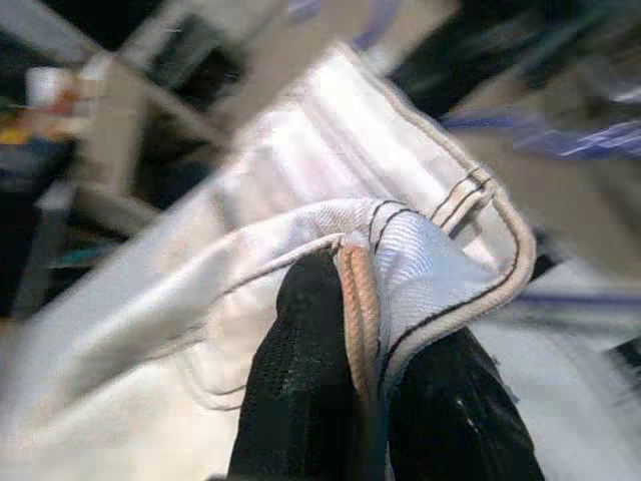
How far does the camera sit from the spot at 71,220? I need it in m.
Somewhere near 0.87m.

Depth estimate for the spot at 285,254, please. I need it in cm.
It's roughly 12cm from the lens.

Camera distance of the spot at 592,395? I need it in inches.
6in or so.

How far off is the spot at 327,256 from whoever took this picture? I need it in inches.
Depth: 3in.

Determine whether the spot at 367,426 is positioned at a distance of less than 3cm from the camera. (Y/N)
N

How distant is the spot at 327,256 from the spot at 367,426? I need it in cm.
They're about 3cm apart.

